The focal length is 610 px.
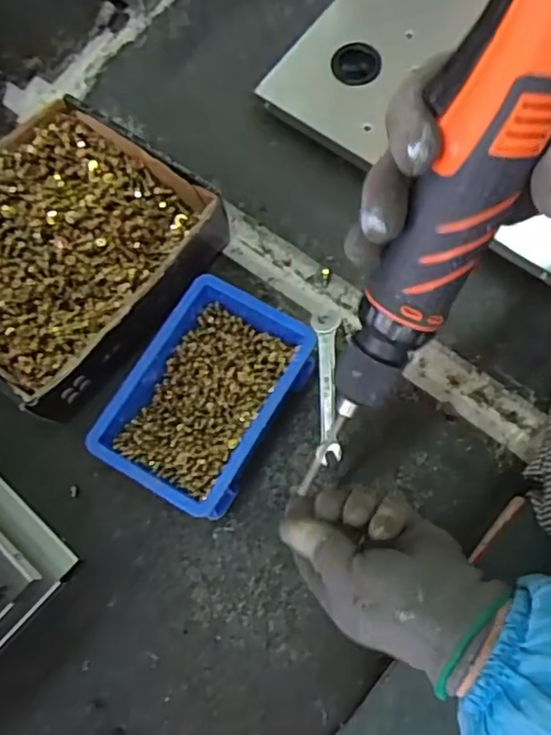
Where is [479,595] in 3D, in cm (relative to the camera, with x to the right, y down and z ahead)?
(11.2, 12.6, 32.4)

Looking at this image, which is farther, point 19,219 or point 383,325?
point 19,219

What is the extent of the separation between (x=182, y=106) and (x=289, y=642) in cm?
45.6

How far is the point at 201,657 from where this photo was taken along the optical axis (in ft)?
1.343

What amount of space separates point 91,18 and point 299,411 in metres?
0.441

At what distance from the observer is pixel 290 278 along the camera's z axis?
1.637ft

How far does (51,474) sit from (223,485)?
0.150m

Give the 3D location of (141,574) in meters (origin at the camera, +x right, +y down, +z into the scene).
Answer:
(-0.096, 0.149, 0.436)

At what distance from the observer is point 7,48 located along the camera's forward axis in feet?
2.042

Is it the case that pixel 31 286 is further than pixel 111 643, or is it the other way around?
pixel 31 286

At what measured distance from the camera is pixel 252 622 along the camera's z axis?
16.27 inches

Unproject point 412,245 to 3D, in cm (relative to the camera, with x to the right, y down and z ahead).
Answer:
(6.0, -5.2, 26.7)

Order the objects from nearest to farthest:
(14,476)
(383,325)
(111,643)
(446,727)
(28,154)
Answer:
(383,325) → (446,727) → (111,643) → (14,476) → (28,154)

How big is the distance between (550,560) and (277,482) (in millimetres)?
196

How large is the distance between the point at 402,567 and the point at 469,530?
0.102m

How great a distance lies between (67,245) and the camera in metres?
0.497

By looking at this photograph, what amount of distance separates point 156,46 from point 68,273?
9.92 inches

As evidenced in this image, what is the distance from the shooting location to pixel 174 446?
1.428 ft

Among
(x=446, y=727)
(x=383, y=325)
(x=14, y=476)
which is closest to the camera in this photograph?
(x=383, y=325)

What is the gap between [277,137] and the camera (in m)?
0.540

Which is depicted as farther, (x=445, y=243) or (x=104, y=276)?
(x=104, y=276)

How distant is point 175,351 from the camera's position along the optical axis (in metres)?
0.445

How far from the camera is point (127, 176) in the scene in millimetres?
512
